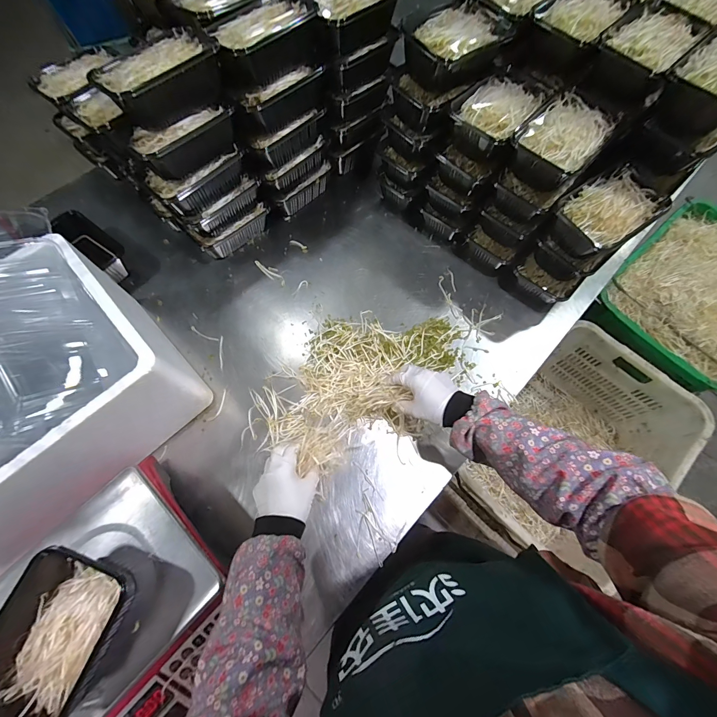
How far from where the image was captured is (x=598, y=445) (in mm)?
1094

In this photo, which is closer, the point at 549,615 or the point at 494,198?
the point at 549,615

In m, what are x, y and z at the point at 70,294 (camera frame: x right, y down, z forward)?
(-0.458, -0.102, 0.531)

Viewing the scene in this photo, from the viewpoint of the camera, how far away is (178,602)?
0.42 meters

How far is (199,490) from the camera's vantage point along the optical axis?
0.57m

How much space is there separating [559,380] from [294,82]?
1.15m

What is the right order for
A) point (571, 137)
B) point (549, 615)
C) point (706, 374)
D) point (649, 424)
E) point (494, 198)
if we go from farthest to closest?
point (649, 424) → point (706, 374) → point (494, 198) → point (571, 137) → point (549, 615)

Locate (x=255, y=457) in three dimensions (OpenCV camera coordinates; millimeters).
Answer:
(-183, 176, 594)

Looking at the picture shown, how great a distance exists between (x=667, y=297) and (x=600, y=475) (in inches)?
37.00

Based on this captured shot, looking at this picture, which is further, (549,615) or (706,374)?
(706,374)

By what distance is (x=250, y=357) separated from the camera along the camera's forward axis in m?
0.67

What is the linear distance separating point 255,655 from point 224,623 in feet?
0.15

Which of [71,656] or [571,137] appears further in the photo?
[571,137]

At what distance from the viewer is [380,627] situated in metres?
0.32

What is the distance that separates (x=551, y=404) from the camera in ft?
3.83

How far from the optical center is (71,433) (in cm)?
42.7

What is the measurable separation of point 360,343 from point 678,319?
0.97 m

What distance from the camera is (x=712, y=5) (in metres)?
0.56

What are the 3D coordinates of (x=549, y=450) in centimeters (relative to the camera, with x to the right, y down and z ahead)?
(22.9, 11.0, 40.0)

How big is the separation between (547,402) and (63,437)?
128.2cm

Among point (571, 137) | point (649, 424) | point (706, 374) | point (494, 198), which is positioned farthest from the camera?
point (649, 424)

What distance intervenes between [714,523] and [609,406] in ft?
3.13

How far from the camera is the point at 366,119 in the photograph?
2.550 ft
